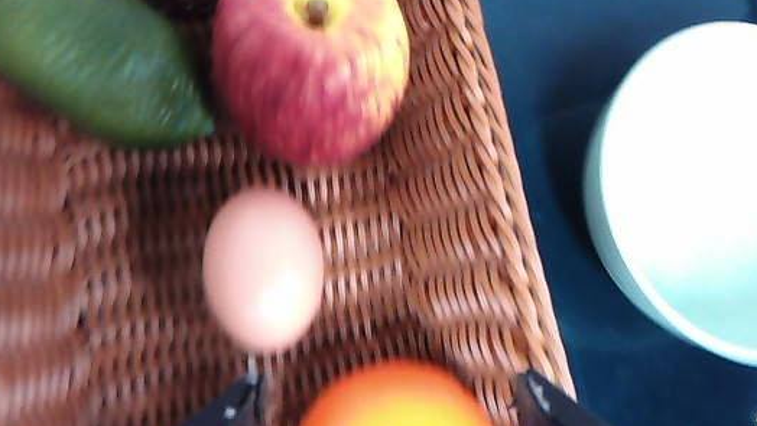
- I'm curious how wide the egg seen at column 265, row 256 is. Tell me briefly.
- Looks like 4.3 centimetres.
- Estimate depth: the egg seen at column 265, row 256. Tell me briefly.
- Roughly 23.2 centimetres from the viewpoint.
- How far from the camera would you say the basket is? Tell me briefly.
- Maybe 24.1 centimetres.
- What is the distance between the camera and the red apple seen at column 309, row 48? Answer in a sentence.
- It's 21.1 centimetres away.
